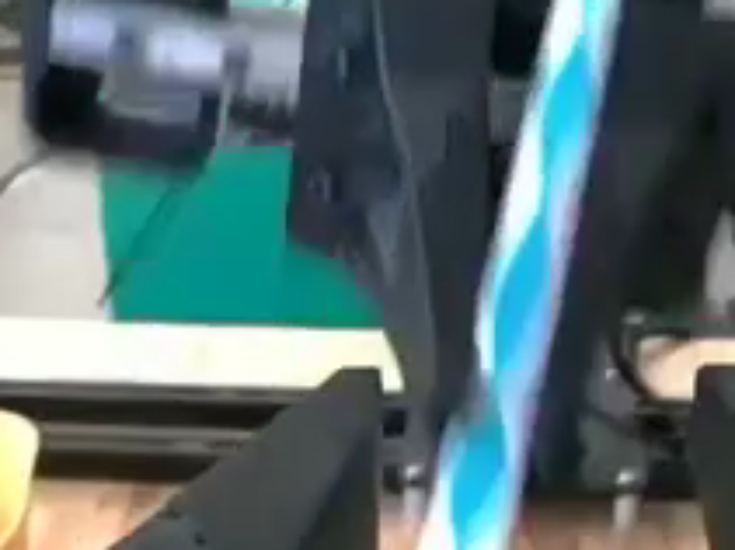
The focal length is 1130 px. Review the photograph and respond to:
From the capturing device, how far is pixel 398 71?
0.173 metres

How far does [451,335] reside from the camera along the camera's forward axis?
0.461 ft

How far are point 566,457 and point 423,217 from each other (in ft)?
1.467

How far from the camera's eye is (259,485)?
7.9 cm

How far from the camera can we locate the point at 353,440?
88 mm

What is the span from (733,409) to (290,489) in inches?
1.54

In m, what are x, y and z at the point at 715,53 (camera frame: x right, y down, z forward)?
(0.056, -0.036, 0.177)

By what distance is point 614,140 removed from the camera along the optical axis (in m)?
0.173

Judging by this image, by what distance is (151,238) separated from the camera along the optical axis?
5.407ft

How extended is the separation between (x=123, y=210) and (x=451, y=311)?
1563mm

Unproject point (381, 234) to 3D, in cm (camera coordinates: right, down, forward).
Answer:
(0.2, -0.6, 16.6)

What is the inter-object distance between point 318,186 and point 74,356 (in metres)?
0.566

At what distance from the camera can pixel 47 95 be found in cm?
20.8

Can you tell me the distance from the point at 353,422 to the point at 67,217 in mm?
3414

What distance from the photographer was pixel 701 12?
0.576 feet

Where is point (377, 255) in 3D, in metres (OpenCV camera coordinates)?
(0.002, -0.003, 0.168)

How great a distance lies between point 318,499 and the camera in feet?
0.251
